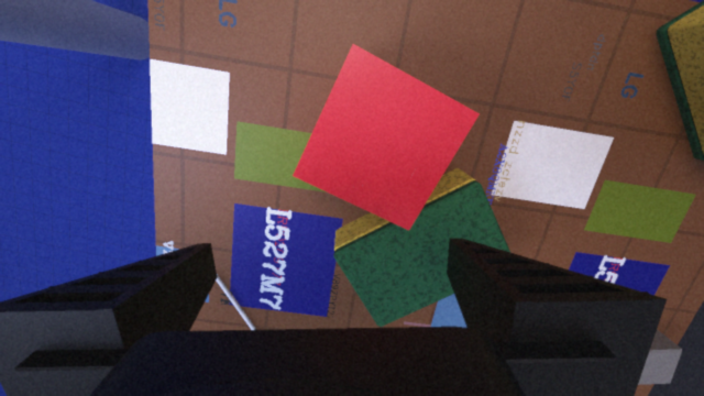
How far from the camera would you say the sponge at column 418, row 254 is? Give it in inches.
7.2 in
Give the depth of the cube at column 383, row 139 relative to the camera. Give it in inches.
5.4 in
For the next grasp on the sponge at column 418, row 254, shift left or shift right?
right
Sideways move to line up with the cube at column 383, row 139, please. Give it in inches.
0.8 in to the right
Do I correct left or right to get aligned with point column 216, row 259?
left
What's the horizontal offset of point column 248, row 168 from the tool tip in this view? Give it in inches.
2.2 in to the left
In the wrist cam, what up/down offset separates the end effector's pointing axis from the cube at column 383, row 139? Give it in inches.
1.7 in up
